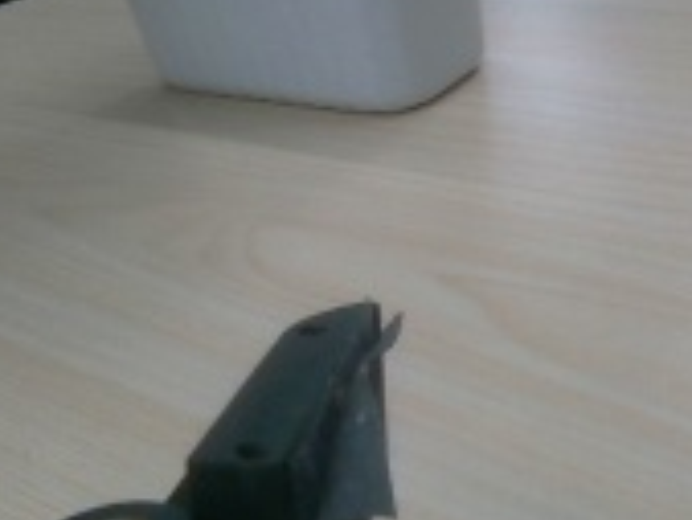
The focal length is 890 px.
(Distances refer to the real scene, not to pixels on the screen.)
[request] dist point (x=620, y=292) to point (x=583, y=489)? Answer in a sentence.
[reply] Point (x=620, y=292) and point (x=583, y=489) sit about 6.6 cm from each other.
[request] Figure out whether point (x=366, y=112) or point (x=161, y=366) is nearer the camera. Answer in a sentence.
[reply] Between point (x=366, y=112) and point (x=161, y=366), the nearer to the camera turns out to be point (x=161, y=366).
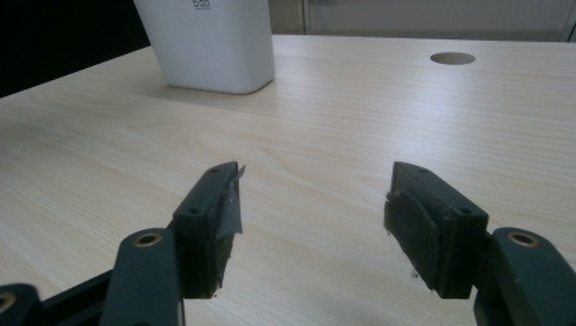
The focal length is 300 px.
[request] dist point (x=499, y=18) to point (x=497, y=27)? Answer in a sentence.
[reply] Point (x=499, y=18) and point (x=497, y=27) sit about 3.9 cm from each other.
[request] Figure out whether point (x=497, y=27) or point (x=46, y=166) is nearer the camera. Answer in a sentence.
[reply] Between point (x=497, y=27) and point (x=46, y=166), the nearer to the camera turns out to be point (x=46, y=166).
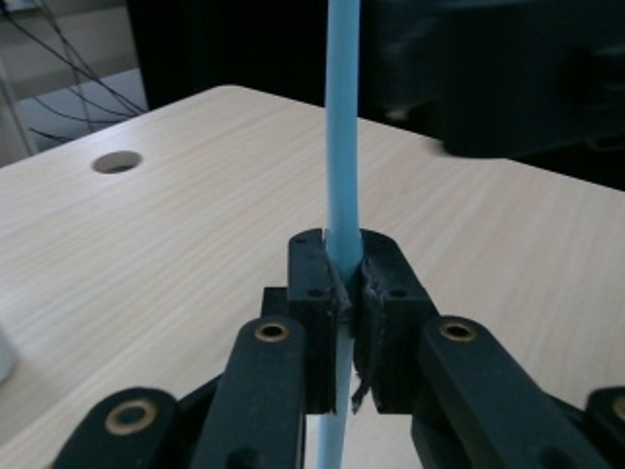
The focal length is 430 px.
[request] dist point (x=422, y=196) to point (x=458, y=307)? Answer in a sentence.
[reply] Point (x=422, y=196) and point (x=458, y=307) sit about 13.6 cm from each other.
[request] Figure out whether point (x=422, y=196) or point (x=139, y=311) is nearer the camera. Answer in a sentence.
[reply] Between point (x=422, y=196) and point (x=139, y=311), the nearer to the camera turns out to be point (x=139, y=311).
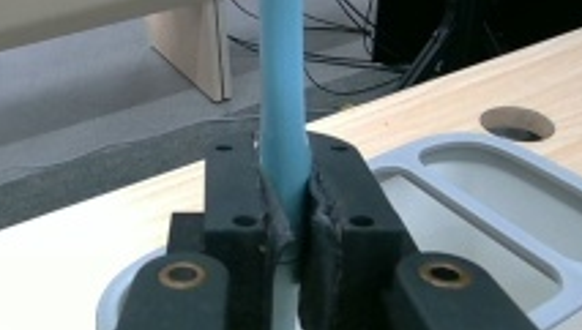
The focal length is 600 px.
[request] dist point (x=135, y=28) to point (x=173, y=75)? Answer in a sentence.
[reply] Point (x=135, y=28) and point (x=173, y=75) sit about 47.3 cm from each other.
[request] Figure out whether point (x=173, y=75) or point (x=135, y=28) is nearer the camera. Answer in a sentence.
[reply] Between point (x=173, y=75) and point (x=135, y=28), the nearer to the camera turns out to be point (x=173, y=75).
